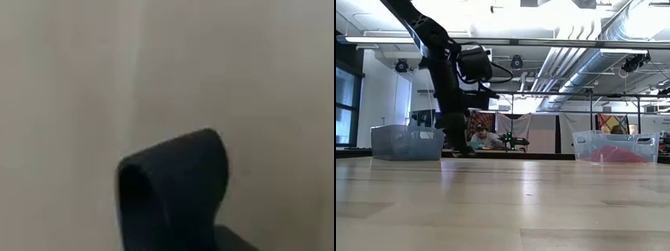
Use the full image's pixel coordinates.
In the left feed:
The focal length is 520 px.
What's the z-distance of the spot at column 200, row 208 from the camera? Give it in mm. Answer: 106 millimetres
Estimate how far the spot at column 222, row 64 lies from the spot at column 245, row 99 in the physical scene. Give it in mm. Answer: 10 millimetres
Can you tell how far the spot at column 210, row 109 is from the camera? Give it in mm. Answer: 126 millimetres
